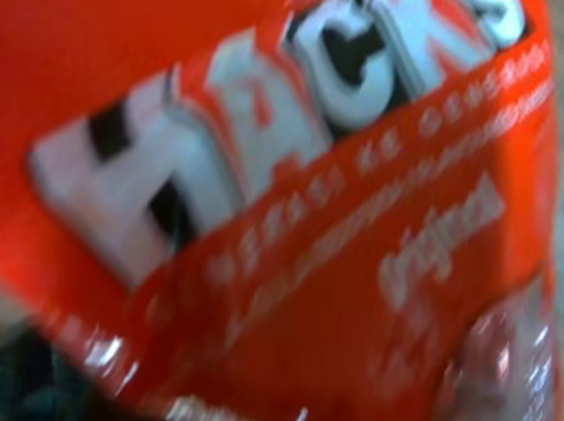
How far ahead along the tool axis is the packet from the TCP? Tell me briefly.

Around 2.0 centimeters forward.

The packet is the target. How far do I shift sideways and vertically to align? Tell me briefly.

The move is 2.4 centimeters to the left and 3.8 centimeters up.

